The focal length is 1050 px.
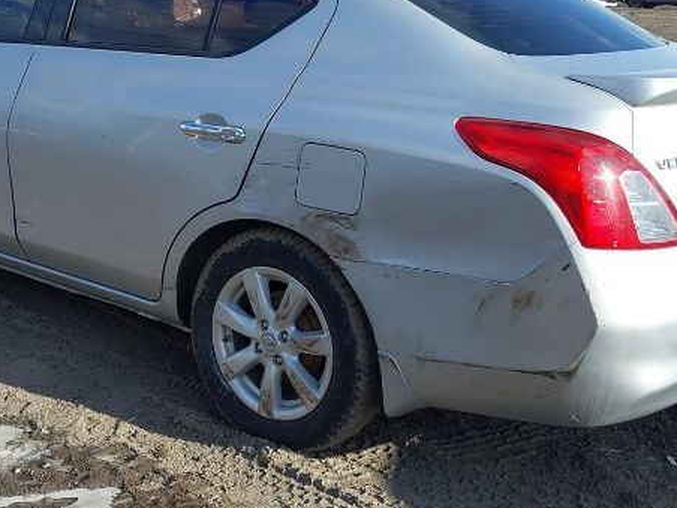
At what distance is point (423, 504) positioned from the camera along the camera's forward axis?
320cm

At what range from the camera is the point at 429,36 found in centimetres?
313

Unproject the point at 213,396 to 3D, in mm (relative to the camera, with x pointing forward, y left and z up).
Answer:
(3588, 426, -482)

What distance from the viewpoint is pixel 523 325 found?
9.43 feet

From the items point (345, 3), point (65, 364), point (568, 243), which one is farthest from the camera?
point (65, 364)

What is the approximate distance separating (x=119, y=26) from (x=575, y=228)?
1.89 meters

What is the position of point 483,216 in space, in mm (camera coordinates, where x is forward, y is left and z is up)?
(2864, -392, 103)

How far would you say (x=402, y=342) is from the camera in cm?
307

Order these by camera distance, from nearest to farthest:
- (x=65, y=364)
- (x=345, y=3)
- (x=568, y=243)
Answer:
1. (x=568, y=243)
2. (x=345, y=3)
3. (x=65, y=364)

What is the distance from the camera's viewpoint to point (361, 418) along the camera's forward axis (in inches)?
129

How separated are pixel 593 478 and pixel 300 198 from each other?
4.25ft

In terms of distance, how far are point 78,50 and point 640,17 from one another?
33011mm

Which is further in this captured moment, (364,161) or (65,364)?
(65,364)

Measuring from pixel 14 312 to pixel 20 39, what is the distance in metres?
1.22

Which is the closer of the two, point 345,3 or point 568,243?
point 568,243

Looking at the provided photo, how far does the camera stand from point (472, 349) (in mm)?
2967

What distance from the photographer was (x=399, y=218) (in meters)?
2.99

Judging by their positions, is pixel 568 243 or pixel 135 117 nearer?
pixel 568 243

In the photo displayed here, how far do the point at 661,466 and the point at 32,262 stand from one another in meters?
2.41

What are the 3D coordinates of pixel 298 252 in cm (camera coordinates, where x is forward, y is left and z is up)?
(320, 12, 1)

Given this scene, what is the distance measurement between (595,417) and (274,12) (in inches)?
63.3

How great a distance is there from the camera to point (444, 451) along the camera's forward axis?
3.53 metres

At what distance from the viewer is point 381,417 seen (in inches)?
146
